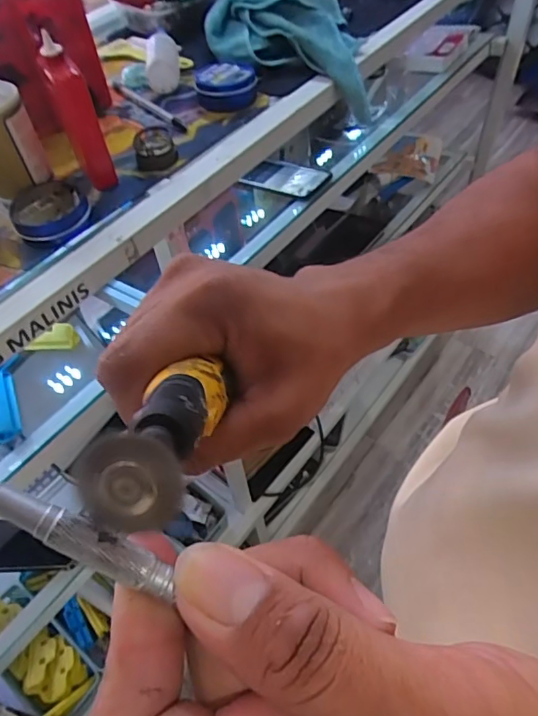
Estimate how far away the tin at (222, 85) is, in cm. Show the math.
Opposite edges: (195, 87), (257, 87)
Actual span ≈ 6.5 cm
Apparent span = 257 - 195 = 62 px
Focal length ≈ 530 px
Distance from the camera = focal length * actual span / apparent span = 530 * 6.5 / 62 = 55.6 cm
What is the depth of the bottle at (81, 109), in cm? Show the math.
Opposite edges: (44, 29), (103, 191)
Actual span ≈ 14.2 cm
Apparent span = sqrt((103 - 44)^2 + (191 - 29)^2) = 172 px
Distance from the camera = focal length * actual span / apparent span = 530 * 14.2 / 172 = 43.8 cm
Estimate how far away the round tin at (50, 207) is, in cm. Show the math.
Opposite edges: (9, 211), (91, 211)
Actual span ≈ 6.8 cm
Apparent span = 91 - 9 = 82 px
Distance from the camera = focal length * actual span / apparent span = 530 * 6.8 / 82 = 44.0 cm
